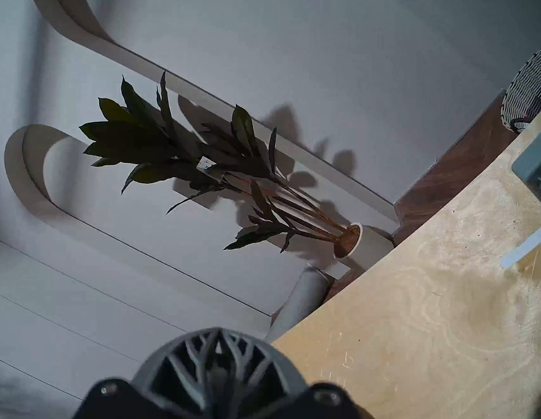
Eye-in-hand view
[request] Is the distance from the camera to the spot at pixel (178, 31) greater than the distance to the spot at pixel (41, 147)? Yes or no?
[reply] No
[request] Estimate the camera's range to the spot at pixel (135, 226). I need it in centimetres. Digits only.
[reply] 206
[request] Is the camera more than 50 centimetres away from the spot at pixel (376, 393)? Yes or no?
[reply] No
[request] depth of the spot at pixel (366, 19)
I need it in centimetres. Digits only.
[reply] 131
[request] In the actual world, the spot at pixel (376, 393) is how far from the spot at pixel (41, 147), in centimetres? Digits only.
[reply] 225
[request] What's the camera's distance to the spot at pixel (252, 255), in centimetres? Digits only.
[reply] 209
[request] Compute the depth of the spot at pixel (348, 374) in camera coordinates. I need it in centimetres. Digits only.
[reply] 31
